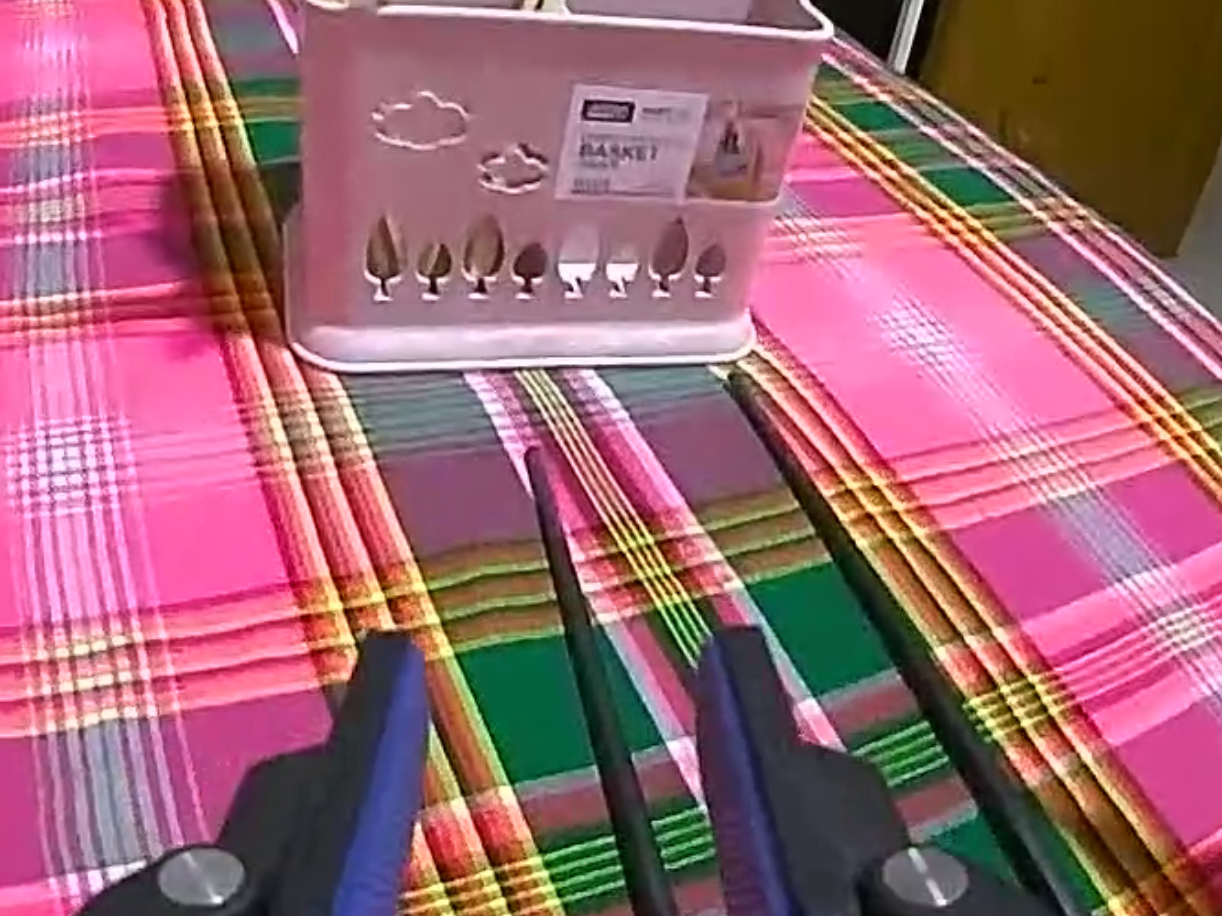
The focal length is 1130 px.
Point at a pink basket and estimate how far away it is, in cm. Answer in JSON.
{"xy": [526, 191], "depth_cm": 30.7}
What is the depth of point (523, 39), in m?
0.28
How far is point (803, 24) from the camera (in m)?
0.32
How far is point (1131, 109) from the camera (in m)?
1.81
